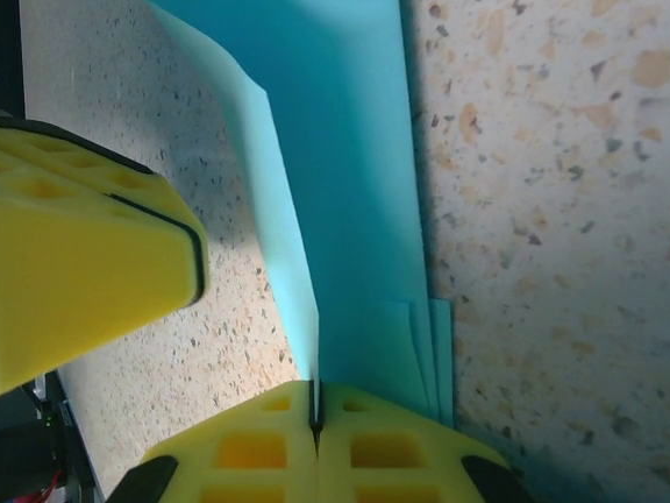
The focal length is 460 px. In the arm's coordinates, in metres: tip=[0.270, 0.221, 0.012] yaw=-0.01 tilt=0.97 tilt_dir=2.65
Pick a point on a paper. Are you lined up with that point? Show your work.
Paper: pixel (308, 23)
Spot straight below the gripper: (348, 396)
Offset right in the picture ≈ -0.007 m
Offset up in the picture ≈ 0.079 m
Picture right, in the arm's axes = (cos(yaw), sin(yaw)) = (cos(-0.01), sin(-0.01)) = (1.000, -0.010)
Picture up, in the arm's axes = (-sin(yaw), cos(yaw)) = (0.010, 1.000)
Move = offset right * picture right + offset up * picture up = -0.007 * (1.000, -0.010) + 0.079 * (0.010, 1.000) = (-0.006, 0.079) m
Target = tip + move = (0.270, 0.221) + (-0.006, 0.079) = (0.264, 0.300) m
Length of the move = sqrt((-0.006)^2 + 0.079^2) = 0.079 m
Lined up (within 0.02 m)? 0.079 >= 0.02, so no
